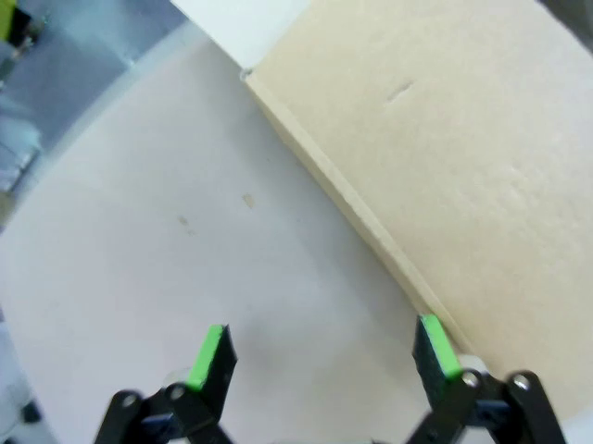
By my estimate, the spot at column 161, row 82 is 11.8 in from the camera.
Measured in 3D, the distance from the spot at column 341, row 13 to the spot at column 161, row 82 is 9.2 in.
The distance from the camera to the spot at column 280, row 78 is 6.1 in.
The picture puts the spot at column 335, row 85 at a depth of 5.6 in.
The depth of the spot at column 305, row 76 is 5.9 in.
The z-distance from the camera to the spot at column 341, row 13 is 5.3 in.
